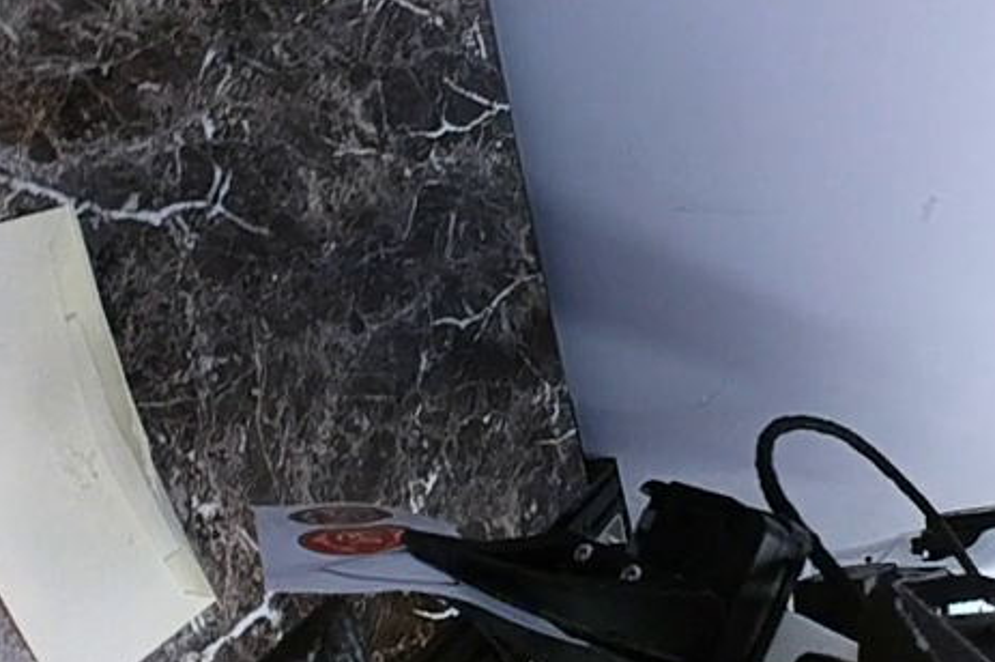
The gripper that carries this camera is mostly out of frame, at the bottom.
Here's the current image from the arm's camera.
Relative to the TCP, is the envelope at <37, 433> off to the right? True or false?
False

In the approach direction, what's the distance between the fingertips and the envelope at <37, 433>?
138 millimetres

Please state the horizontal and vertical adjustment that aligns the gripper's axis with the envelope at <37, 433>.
Left: 257 millimetres, then down: 96 millimetres

